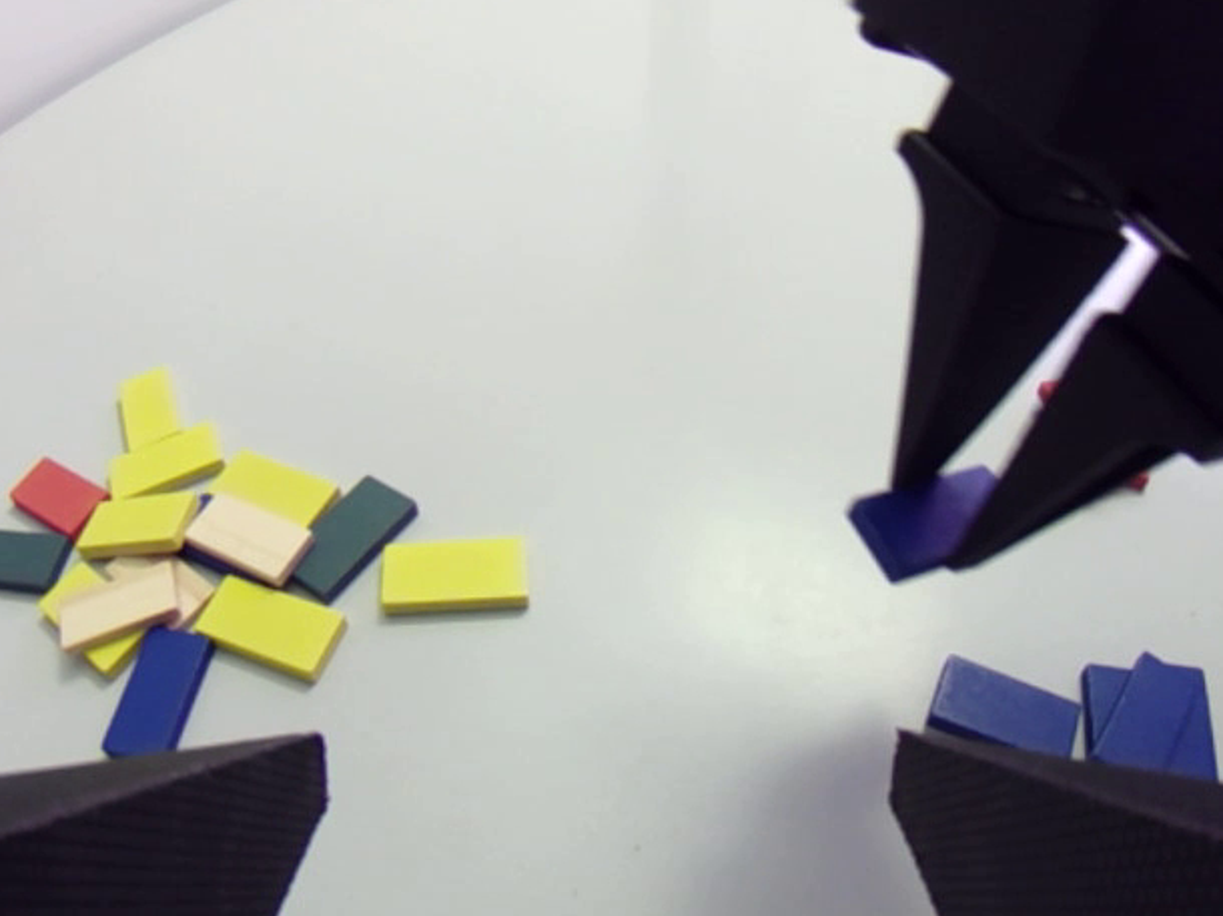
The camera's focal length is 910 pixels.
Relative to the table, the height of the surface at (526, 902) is 0.0 cm.
